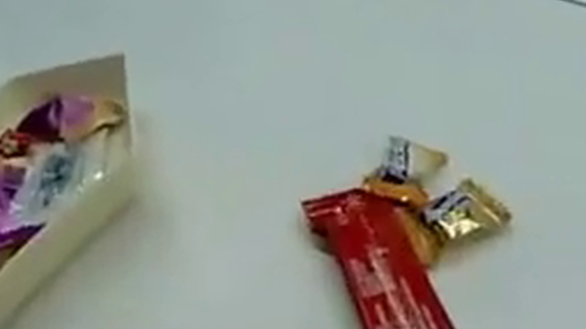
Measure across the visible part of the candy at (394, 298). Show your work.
Actual span ≈ 2.6 cm
Endpoints: (359, 318), (428, 280)
Span in the image = √((428 − 359)² + (318 − 280)²) = 79 px
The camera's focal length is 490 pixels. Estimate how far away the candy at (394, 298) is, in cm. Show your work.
Distance = focal length × actual span / span in the image = 490 × 2.6 / 79 = 16.1 cm
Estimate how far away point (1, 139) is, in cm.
25.1
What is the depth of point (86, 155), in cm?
23.0
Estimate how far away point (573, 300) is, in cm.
15.9
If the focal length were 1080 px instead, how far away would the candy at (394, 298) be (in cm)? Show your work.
Distance = focal length × actual span / span in the image = 1080 × 2.6 / 79 = 35.5 cm
